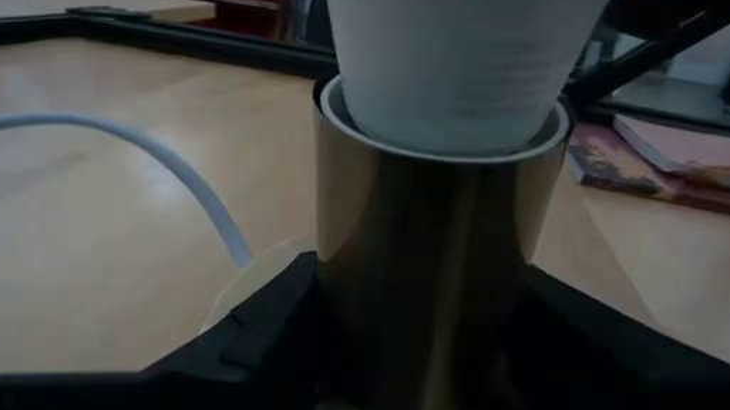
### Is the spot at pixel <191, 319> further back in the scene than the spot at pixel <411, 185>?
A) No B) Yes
B

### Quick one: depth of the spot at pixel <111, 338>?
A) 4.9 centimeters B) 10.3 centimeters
B

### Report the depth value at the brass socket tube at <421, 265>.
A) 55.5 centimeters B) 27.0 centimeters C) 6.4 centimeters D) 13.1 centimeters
C

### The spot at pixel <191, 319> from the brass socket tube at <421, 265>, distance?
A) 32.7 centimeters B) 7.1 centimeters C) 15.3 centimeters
B

